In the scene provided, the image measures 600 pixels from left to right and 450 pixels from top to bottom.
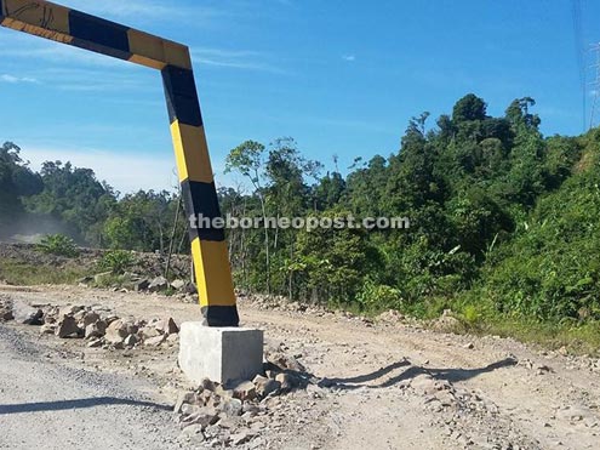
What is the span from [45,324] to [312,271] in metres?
12.9

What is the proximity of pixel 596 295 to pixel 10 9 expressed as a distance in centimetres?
1715

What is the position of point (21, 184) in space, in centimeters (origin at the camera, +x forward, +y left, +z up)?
(7528, 3212, 461)

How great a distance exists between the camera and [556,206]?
1262 inches

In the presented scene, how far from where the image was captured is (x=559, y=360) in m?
10.0

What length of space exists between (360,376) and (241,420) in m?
2.07

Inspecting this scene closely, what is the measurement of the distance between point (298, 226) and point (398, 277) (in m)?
4.53

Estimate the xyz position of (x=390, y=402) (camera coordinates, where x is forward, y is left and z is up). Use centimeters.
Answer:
(631, -88, -171)

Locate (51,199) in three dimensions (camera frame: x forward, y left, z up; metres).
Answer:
(68.90, 26.20, 2.68)

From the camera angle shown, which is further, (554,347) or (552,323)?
(552,323)

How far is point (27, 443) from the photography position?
199 inches

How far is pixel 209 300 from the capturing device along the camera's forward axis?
7521 millimetres

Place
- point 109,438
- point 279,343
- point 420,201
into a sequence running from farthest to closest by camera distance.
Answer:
point 420,201
point 279,343
point 109,438

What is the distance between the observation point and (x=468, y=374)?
26.8 ft

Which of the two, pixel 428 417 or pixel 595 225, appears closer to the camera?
pixel 428 417

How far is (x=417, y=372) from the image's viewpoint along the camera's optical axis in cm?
755

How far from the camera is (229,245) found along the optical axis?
2957cm

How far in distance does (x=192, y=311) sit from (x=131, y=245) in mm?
29012

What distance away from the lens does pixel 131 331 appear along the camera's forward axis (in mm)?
10393

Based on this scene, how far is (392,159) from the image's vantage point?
43.2m

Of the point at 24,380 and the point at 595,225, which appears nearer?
the point at 24,380

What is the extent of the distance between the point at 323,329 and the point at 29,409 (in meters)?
6.45

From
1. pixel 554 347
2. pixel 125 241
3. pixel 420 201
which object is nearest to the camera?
pixel 554 347
